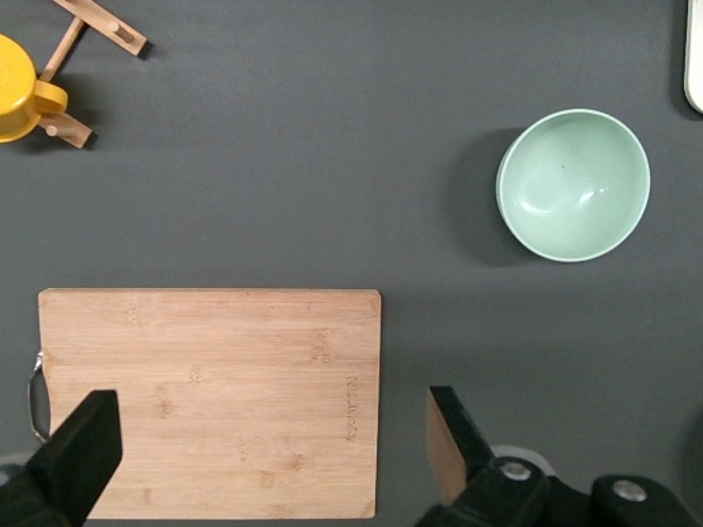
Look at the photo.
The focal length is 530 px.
Distance of the wooden cutting board at (245, 387) from the lens, in millimeters? Answer in a sentence.
Answer: The image puts the wooden cutting board at (245, 387) at a depth of 519 mm.
What's the actual width across the wooden cutting board at (245, 387), in millimeters? Answer in a sentence.
Answer: Width-wise, the wooden cutting board at (245, 387) comes in at 323 mm.
